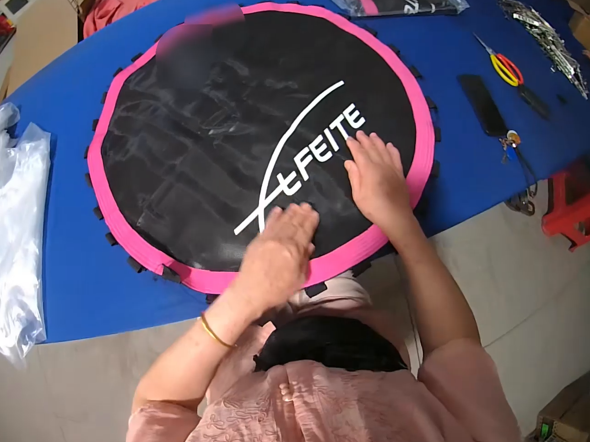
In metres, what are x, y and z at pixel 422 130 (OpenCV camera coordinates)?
(0.249, -0.169, 0.483)

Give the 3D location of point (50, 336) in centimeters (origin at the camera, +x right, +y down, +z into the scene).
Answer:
(-52.6, 26.7, 40.7)

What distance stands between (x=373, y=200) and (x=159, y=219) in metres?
0.356

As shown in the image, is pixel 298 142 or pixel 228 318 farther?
pixel 298 142

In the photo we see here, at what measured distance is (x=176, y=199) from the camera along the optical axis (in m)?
0.464

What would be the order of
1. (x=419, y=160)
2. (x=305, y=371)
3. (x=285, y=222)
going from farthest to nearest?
1. (x=419, y=160)
2. (x=285, y=222)
3. (x=305, y=371)

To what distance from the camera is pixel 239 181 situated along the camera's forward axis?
0.473 metres

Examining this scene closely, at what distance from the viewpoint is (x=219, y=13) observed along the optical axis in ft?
1.960

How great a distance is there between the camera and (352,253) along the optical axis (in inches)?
16.22

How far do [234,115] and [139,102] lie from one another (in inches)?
9.82

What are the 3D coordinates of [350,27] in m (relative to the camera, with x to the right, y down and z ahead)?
(0.153, -0.465, 0.561)

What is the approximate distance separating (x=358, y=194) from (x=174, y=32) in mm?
646

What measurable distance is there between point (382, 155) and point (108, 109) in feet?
2.032

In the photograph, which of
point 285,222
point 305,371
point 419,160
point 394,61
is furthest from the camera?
point 394,61

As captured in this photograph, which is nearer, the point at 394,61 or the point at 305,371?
the point at 305,371

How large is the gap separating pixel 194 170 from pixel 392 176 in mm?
340

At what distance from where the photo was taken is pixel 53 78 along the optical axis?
0.588 m

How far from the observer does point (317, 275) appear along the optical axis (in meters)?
0.403

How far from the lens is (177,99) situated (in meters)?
0.535

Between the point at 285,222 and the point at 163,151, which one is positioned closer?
the point at 285,222

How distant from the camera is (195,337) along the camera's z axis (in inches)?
12.83

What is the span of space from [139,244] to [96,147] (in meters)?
0.281

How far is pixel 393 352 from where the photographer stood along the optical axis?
0.412m
